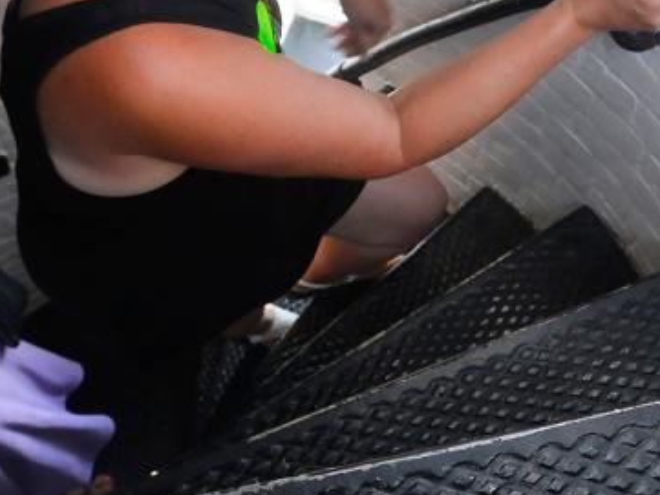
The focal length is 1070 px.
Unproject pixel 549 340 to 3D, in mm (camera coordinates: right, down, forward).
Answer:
(431, 183, 2074)

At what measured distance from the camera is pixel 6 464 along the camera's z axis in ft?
7.57

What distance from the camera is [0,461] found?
229cm

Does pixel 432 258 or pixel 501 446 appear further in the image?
pixel 432 258

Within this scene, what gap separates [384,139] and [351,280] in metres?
1.94

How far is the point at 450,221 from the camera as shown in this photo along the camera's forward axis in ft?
10.7

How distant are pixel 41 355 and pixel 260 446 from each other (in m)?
0.92

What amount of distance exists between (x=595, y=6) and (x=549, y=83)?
1.01 m

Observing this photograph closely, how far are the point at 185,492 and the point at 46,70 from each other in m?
0.66

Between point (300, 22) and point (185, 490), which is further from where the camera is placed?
point (300, 22)

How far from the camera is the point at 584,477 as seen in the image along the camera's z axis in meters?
1.40

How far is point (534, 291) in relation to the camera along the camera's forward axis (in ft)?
8.95

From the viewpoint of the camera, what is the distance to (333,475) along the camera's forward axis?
131 centimetres

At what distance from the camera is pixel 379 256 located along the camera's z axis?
316 cm

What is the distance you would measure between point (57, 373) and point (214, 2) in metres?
1.19

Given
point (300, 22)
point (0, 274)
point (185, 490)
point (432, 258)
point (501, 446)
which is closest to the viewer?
point (501, 446)

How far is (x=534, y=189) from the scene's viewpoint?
3.22 metres

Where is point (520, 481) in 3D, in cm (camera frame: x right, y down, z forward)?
(25, 30, 138)

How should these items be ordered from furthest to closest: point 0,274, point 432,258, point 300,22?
point 300,22
point 432,258
point 0,274

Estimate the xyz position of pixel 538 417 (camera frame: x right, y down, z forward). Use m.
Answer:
(0.38, 0.31, 1.95)

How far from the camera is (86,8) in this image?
1519 mm

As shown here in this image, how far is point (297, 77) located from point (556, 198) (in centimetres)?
175

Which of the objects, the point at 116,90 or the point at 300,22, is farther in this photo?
the point at 300,22
